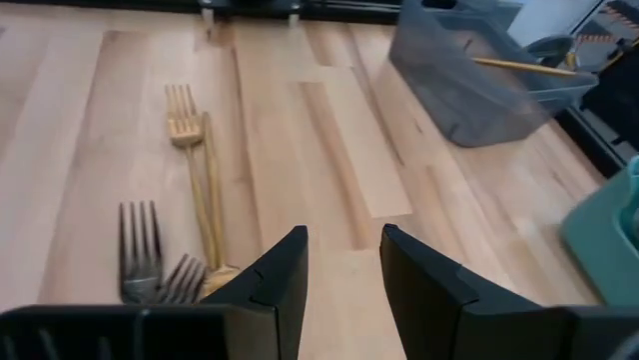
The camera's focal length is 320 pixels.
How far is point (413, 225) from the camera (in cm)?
27.5
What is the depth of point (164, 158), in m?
0.269
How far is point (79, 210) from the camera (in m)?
0.230
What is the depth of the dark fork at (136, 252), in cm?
20.6
